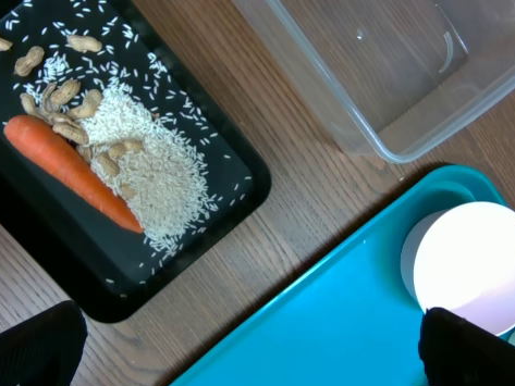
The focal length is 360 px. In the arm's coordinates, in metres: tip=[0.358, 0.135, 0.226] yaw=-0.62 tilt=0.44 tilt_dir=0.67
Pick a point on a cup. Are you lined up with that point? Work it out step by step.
Cup: pixel (471, 256)
Going straight down, the gripper lands at: (220, 225)
Offset right in the picture ≈ 0.236 m
Offset up in the picture ≈ -0.028 m
Picture right, in the arm's axes = (cos(yaw), sin(yaw)) = (cos(-0.62), sin(-0.62)) = (0.814, -0.581)
Picture up, in the arm's axes = (-sin(yaw), cos(yaw)) = (0.581, 0.814)
Move = offset right × picture right + offset up × picture up = 0.236 × (0.814, -0.581) + (-0.028) × (0.581, 0.814) = (0.176, -0.160) m
New position = tip + move = (0.358, 0.135) + (0.176, -0.160) = (0.534, -0.025) m
Distance to move = √(0.176² + (-0.160)²) = 0.238 m
Lined up (within 0.02 m)? 0.238 ≥ 0.02, so no
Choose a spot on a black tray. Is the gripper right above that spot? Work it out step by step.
Black tray: pixel (26, 202)
Going straight down, the gripper lands at: (220, 225)
Offset right in the picture ≈ -0.167 m
Offset up in the picture ≈ 0.019 m
Picture right, in the arm's axes = (cos(yaw), sin(yaw)) = (cos(-0.62), sin(-0.62)) = (0.814, -0.581)
Picture up, in the arm's axes = (-sin(yaw), cos(yaw)) = (0.581, 0.814)
Move = offset right × picture right + offset up × picture up = -0.167 × (0.814, -0.581) + 0.019 × (0.581, 0.814) = (-0.125, 0.112) m
New position = tip + move = (0.358, 0.135) + (-0.125, 0.112) = (0.233, 0.247) m
Distance to move = √((-0.125)² + 0.112²) = 0.168 m
Lined up (within 0.02 m)? 0.168 ≥ 0.02, so no
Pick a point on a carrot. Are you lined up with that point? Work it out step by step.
Carrot: pixel (38, 142)
Going straight down, the gripper lands at: (220, 225)
Offset right in the picture ≈ -0.146 m
Offset up in the picture ≈ 0.068 m
Picture right, in the arm's axes = (cos(yaw), sin(yaw)) = (cos(-0.62), sin(-0.62)) = (0.814, -0.581)
Picture up, in the arm's axes = (-sin(yaw), cos(yaw)) = (0.581, 0.814)
Move = offset right × picture right + offset up × picture up = -0.146 × (0.814, -0.581) + 0.068 × (0.581, 0.814) = (-0.079, 0.140) m
New position = tip + move = (0.358, 0.135) + (-0.079, 0.140) = (0.279, 0.275) m
Distance to move = √((-0.079)² + 0.140²) = 0.161 m
Lined up (within 0.02 m)? 0.161 ≥ 0.02, so no
